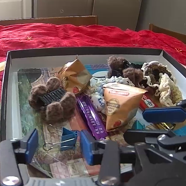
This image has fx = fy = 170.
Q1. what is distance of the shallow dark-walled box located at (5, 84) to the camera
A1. Looks like 18.0 cm.

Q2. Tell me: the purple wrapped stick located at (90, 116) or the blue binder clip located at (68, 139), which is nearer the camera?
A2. Looks like the blue binder clip.

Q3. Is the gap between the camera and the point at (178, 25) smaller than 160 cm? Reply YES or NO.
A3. YES

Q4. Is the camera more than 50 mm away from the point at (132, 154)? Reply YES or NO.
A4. YES

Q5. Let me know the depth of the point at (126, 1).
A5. Depth: 126.8 cm.

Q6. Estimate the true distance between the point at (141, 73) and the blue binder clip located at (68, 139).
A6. Roughly 14.3 cm in a straight line.

